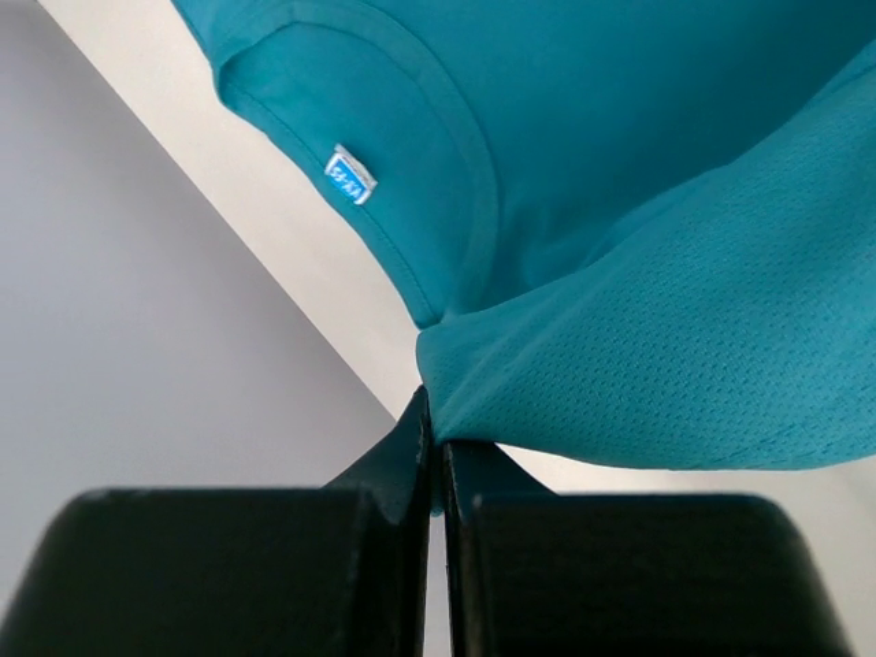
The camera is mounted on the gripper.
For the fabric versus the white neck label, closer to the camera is the fabric.
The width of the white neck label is three centimetres.
